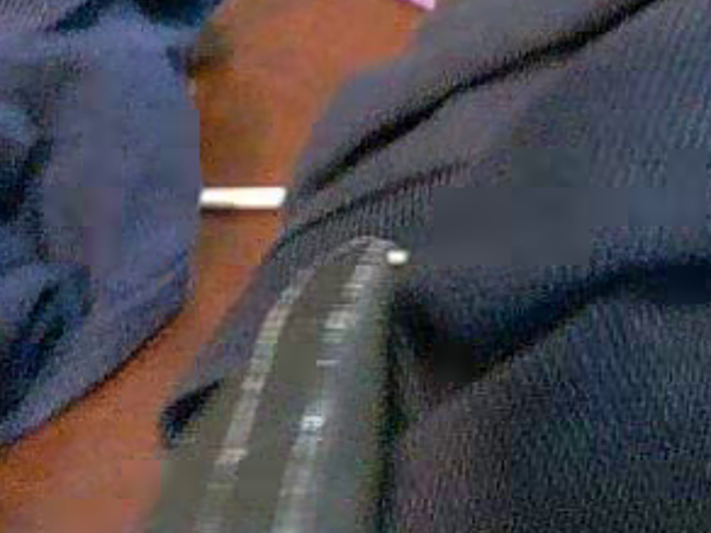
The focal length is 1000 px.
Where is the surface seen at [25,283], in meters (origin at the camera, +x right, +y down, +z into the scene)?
(-0.067, 0.003, 0.220)

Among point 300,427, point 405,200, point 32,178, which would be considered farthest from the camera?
point 32,178

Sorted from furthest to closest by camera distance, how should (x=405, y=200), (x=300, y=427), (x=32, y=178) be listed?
(x=32, y=178) > (x=405, y=200) > (x=300, y=427)

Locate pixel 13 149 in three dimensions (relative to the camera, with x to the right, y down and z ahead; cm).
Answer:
(-7.0, -2.5, 21.8)

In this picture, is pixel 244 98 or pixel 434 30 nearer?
pixel 434 30

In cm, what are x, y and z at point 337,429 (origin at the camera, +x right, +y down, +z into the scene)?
(-0.1, 1.2, 7.8)

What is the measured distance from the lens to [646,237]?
9.3 centimetres

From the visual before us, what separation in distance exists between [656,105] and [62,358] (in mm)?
176

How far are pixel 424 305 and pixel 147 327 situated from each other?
0.530ft

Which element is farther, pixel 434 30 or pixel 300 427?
pixel 434 30

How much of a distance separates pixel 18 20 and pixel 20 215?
42 millimetres

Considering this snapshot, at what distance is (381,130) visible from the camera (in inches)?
5.48

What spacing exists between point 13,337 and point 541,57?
13.9 centimetres

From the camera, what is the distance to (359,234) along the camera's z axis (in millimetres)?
122

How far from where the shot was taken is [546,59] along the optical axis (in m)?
0.125

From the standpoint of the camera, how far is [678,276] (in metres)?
0.094

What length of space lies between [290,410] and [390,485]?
0.025 meters

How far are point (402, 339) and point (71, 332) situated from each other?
5.99 inches

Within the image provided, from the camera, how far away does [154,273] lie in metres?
0.252

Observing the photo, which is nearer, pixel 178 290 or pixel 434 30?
pixel 434 30

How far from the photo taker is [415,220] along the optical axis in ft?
0.375

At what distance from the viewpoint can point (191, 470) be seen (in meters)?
0.075

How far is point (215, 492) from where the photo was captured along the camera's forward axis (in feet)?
0.237
